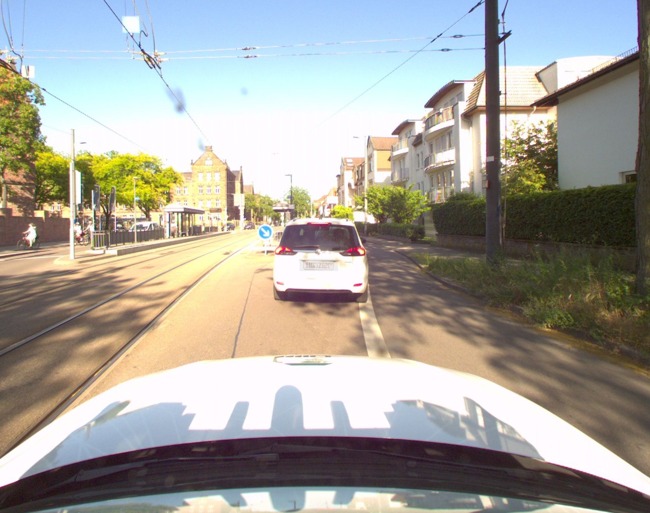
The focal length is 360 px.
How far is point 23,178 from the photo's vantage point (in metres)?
34.6

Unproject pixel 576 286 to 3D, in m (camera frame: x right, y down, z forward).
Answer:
(3.71, 0.41, 5.70)

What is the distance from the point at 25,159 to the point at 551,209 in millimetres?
42129

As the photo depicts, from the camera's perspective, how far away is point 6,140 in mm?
27319

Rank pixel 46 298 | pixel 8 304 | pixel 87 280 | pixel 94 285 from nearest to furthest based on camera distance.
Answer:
pixel 8 304, pixel 46 298, pixel 94 285, pixel 87 280

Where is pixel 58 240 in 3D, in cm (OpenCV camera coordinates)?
(-2404, -144, 3019)

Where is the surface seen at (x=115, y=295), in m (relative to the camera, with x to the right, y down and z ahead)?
(-4.70, 0.85, 7.71)

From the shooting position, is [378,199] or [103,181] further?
[103,181]

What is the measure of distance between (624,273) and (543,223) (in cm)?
725

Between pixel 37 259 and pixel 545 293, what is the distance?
18922 millimetres

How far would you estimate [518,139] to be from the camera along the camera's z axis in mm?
20489

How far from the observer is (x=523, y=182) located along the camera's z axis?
56.4ft

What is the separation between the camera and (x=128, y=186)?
49.2 m

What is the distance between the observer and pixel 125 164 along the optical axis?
49.3 meters

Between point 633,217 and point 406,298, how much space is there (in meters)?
3.70

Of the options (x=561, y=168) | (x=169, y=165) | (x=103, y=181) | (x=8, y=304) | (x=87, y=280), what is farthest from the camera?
(x=169, y=165)

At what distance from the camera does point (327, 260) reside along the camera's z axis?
6465mm

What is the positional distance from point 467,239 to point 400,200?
1288cm

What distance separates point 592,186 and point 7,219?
3243 centimetres

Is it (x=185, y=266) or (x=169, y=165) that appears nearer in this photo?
(x=185, y=266)

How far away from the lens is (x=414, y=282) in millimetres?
9681

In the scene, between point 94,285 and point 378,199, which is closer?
point 94,285

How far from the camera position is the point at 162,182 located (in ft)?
176
